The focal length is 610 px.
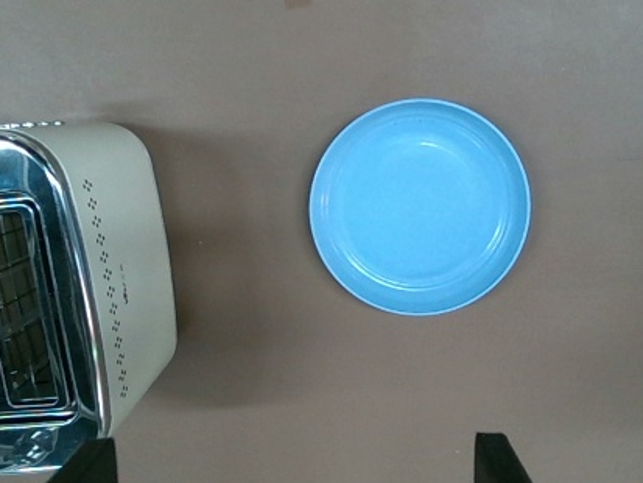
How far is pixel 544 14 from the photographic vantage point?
0.52 meters

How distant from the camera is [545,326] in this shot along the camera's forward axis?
0.58 meters

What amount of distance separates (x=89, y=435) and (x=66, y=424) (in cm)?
1.8

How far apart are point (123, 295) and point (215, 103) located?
19.8cm

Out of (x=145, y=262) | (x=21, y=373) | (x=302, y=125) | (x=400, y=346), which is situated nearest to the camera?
(x=21, y=373)

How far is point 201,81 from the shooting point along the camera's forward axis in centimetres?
55.2

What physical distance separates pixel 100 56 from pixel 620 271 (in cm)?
52.6

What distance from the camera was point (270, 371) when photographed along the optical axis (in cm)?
61.0

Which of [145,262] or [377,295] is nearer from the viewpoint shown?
[145,262]

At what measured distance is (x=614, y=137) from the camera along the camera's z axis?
1.760ft

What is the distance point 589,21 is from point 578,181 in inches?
5.61

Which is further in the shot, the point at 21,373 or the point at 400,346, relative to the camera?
the point at 400,346

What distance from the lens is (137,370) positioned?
492 mm

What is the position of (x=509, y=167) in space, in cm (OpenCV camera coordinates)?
(16.8, -6.6, 53.1)

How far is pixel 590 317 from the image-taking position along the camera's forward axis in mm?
574

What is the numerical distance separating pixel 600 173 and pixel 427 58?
19.1cm

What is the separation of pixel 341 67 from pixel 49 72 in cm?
27.3

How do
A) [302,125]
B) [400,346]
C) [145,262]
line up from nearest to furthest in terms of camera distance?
[145,262], [302,125], [400,346]

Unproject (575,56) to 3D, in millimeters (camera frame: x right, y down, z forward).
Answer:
(226, -164, 524)

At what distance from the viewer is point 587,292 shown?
0.57 m

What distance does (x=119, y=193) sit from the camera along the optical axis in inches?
18.77

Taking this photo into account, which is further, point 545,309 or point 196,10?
point 545,309

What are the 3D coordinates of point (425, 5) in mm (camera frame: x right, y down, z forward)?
(92, -209, 524)
